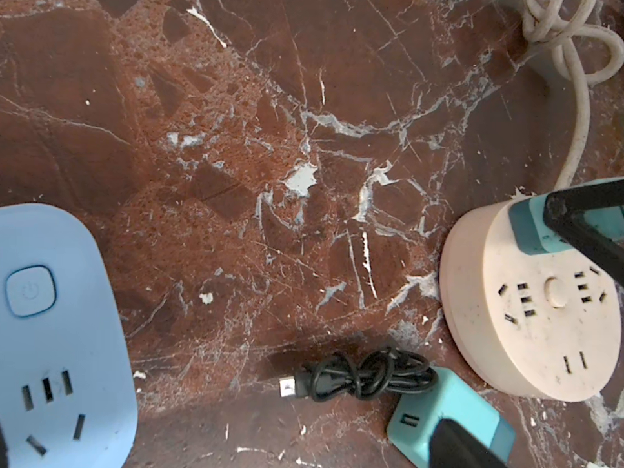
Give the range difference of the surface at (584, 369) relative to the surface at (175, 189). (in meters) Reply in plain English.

Relative to the camera, the surface at (584, 369) is deeper than the surface at (175, 189) by 0.074 m.

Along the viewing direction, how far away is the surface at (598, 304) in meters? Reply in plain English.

Measured from the camera, the surface at (598, 304) is 0.284 m away.

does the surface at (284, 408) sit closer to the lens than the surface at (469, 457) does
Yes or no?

No

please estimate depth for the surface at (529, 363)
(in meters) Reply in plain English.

In camera coordinates, the surface at (529, 363) has a depth of 0.250 m.

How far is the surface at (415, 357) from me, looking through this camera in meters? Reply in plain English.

Seen from the camera, the surface at (415, 357) lies at a depth of 0.239 m.

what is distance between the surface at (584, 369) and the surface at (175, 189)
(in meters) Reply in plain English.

The direct distance between the surface at (584, 369) and the surface at (175, 189) works out to 0.230 m.

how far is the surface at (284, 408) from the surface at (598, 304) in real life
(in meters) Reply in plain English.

The Euclidean distance from the surface at (598, 304) to the surface at (284, 408) measures 0.187 m.

